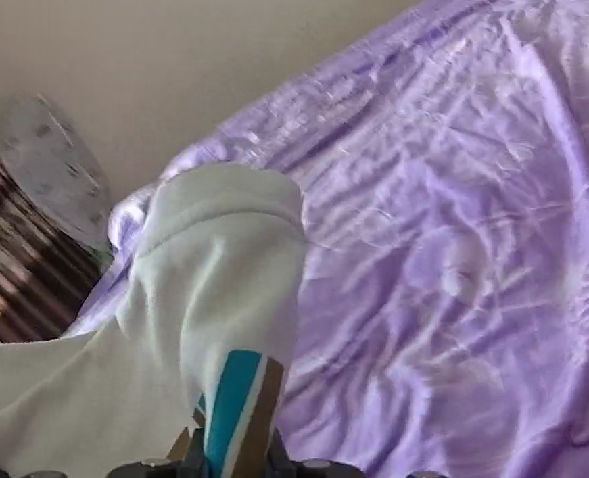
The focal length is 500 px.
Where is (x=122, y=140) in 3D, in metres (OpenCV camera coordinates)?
(-0.697, -0.426, 2.002)

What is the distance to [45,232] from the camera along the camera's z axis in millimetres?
1878

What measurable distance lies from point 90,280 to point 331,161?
1611 mm

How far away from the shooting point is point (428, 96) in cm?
66.7

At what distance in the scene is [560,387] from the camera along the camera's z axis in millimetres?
245

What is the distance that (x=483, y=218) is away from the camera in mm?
405

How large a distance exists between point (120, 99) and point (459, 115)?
1.672m

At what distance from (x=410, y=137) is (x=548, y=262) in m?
0.304

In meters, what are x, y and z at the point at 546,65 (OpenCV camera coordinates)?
(0.289, -0.206, 0.505)

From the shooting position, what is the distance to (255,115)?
1.094 metres

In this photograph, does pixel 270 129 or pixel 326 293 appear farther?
pixel 270 129

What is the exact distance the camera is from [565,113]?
0.423 m

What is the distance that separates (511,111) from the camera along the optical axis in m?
0.498

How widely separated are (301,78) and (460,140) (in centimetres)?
67.4

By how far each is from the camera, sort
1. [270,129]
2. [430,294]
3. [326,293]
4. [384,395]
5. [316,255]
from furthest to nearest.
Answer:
[270,129]
[316,255]
[326,293]
[430,294]
[384,395]

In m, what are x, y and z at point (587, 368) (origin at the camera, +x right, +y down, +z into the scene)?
(0.166, 0.065, 0.243)

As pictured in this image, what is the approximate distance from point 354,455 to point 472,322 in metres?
0.122

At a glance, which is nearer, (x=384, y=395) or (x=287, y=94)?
(x=384, y=395)

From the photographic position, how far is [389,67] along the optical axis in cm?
89.5

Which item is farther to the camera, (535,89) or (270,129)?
(270,129)

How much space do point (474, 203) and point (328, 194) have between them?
0.214m

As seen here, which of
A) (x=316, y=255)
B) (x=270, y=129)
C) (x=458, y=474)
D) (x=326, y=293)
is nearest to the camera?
(x=458, y=474)

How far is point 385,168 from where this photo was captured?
1.888ft
